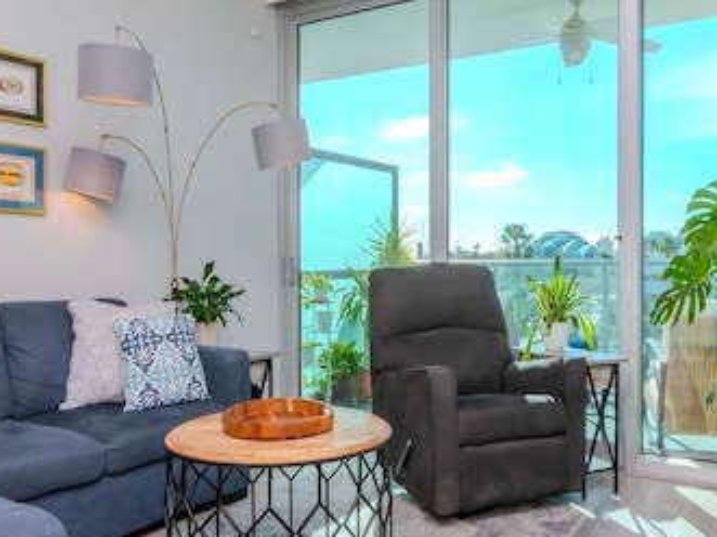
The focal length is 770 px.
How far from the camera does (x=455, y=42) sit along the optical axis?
14.3 feet

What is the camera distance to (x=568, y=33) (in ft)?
13.3

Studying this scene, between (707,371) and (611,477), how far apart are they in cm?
67

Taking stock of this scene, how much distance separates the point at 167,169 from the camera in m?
4.06

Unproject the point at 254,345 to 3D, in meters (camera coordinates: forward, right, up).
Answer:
(4.65, -0.64, -0.47)

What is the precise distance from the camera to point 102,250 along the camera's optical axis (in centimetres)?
367

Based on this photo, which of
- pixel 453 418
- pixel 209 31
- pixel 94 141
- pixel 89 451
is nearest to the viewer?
pixel 89 451

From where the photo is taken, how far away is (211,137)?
4.35m

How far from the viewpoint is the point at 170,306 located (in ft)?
11.1

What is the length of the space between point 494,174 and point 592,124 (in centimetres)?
57

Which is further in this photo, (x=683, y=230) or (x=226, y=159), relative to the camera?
(x=226, y=159)

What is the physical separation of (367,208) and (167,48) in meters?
1.49

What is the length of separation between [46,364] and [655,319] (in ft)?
8.28

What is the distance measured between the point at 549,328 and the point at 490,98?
132 cm

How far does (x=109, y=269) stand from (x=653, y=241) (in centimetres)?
267

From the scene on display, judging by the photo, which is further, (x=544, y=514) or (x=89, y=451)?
(x=544, y=514)

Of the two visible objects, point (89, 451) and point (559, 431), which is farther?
point (559, 431)

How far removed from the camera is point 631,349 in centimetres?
377

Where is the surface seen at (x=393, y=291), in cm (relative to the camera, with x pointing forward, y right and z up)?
(360, 16, -11)

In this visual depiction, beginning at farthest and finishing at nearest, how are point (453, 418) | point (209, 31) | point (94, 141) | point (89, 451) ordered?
point (209, 31)
point (94, 141)
point (453, 418)
point (89, 451)

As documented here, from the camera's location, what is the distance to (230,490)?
320 cm

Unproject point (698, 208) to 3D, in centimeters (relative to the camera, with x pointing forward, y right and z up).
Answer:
(329, 142, 25)

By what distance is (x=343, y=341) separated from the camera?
4809mm
